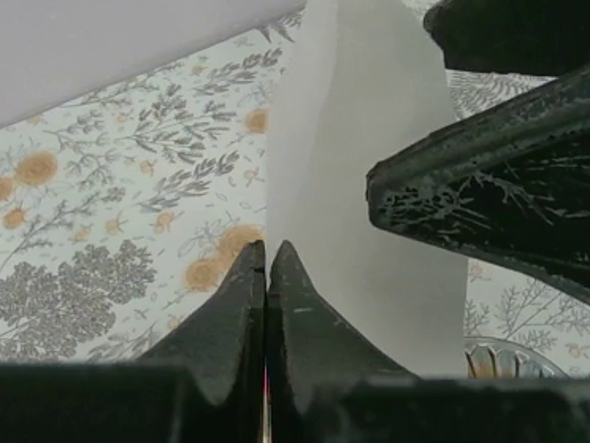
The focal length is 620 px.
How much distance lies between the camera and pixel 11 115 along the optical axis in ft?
2.02

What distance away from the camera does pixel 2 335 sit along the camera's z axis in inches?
20.09

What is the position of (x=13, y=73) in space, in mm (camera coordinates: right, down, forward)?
(-270, -141, 577)

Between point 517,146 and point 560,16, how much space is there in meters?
0.05

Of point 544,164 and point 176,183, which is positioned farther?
point 176,183

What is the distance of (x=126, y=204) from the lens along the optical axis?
572 millimetres

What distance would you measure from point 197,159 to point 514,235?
0.51 metres

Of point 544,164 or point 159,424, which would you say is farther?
point 544,164

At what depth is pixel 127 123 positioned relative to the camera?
0.62 metres

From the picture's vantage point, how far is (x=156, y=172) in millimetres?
590

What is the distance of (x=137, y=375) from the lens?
34 millimetres

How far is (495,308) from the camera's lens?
20.54 inches

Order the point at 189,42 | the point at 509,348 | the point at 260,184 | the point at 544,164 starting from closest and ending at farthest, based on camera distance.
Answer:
1. the point at 544,164
2. the point at 509,348
3. the point at 260,184
4. the point at 189,42

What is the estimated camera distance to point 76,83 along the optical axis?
2.054 ft

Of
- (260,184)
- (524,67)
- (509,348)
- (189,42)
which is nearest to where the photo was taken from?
(524,67)

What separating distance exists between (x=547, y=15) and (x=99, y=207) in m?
0.50

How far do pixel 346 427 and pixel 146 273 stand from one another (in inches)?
20.51

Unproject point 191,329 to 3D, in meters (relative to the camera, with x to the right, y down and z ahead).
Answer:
(-0.015, 0.016, 0.093)

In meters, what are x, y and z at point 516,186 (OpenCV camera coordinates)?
(0.034, -0.005, 0.096)

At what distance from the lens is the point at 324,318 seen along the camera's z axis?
3.85 inches

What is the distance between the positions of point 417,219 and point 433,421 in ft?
0.26

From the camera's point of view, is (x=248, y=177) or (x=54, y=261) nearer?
(x=54, y=261)

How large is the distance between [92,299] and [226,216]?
0.443 ft
